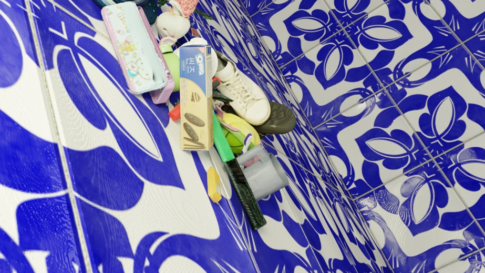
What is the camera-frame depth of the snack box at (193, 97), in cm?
95.1
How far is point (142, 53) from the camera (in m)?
0.905
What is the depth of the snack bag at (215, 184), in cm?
95.7
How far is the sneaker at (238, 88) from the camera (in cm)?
120.2
